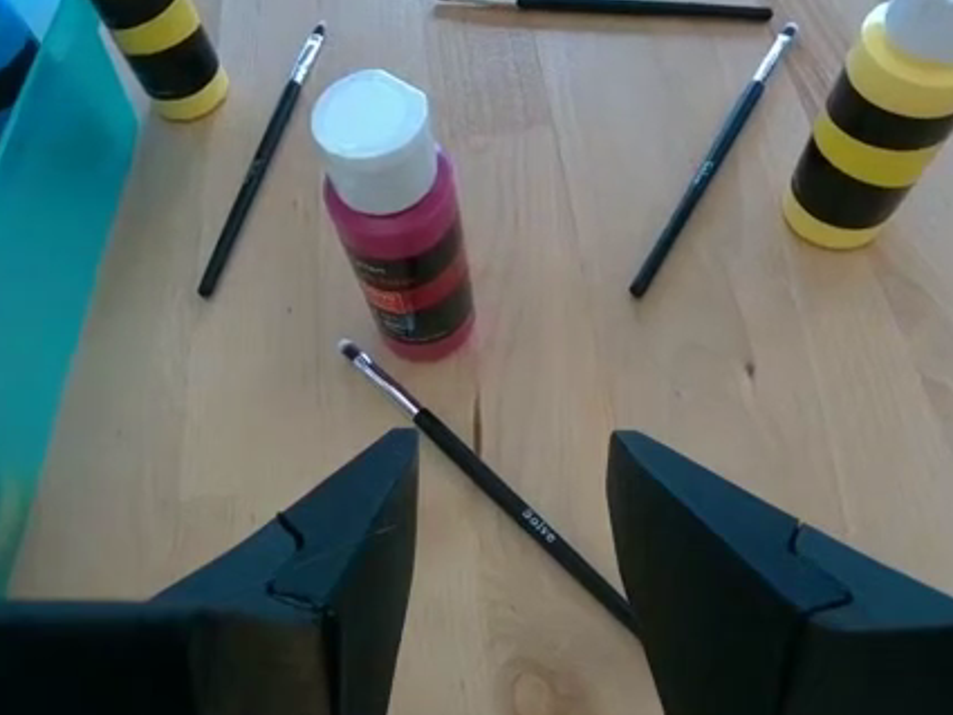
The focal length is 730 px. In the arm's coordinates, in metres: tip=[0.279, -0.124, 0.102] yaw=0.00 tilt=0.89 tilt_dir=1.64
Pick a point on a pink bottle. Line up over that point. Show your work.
Pink bottle: pixel (389, 184)
Spot straight below the gripper: (514, 601)
Gap right in the image ≈ -0.025 m
Gap up in the image ≈ 0.075 m
Image right, in the arm's axes = (cos(yaw), sin(yaw)) = (cos(0.00), sin(0.00)) = (1.000, 0.000)
Image up, in the arm's axes = (-sin(yaw), cos(yaw)) = (0.000, 1.000)
Move = gap right × image right + gap up × image up = -0.025 × (1.000, 0.000) + 0.075 × (0.000, 1.000) = (-0.025, 0.075) m
Goal = tip + move = (0.279, -0.124) + (-0.025, 0.075) = (0.254, -0.049) m
Distance to move = √((-0.025)² + 0.075²) = 0.079 m
Lined up already (within 0.02 m)? 0.079 ≥ 0.02, so no
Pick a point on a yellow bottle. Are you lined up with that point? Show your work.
Yellow bottle: pixel (922, 59)
Spot straight below the gripper: (514, 601)
Gap right in the image ≈ 0.107 m
Gap up in the image ≈ 0.111 m
Image right, in the arm's axes = (cos(yaw), sin(yaw)) = (cos(0.00), sin(0.00)) = (1.000, 0.000)
Image up, in the arm's axes = (-sin(yaw), cos(yaw)) = (0.000, 1.000)
Move = gap right × image right + gap up × image up = 0.107 × (1.000, 0.000) + 0.111 × (0.000, 1.000) = (0.107, 0.111) m
Goal = tip + move = (0.279, -0.124) + (0.107, 0.111) = (0.386, -0.013) m
Distance to move = √(0.107² + 0.111²) = 0.154 m
Lined up (within 0.02 m)? 0.154 ≥ 0.02, so no
